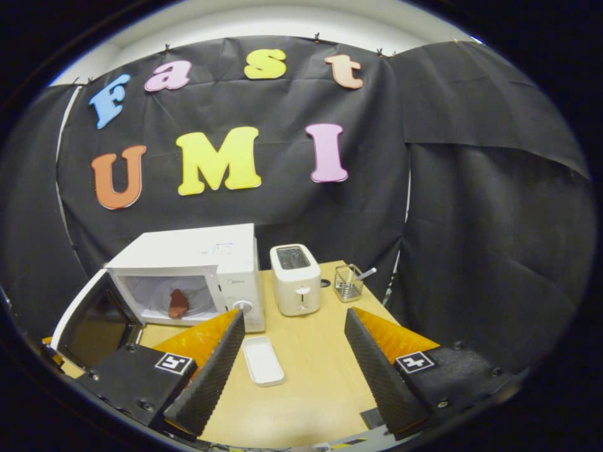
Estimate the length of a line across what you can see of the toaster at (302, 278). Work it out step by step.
Actual size ≈ 12.6 cm
Opposite edges: (274, 282), (320, 276)
Size in the image = √((320 − 274)² + (282 − 276)²) = 46 px
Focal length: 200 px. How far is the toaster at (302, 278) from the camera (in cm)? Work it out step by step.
Distance from the camera = focal length × actual size ÷ size in the image = 200 × 12.6 ÷ 46 = 54.8 cm
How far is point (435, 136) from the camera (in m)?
0.594
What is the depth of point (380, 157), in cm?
85.2
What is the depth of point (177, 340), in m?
0.089
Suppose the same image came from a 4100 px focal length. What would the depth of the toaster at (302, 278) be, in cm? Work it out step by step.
Distance from the camera = focal length × actual size ÷ size in the image = 4100 × 12.6 ÷ 46 = 1123.0 cm
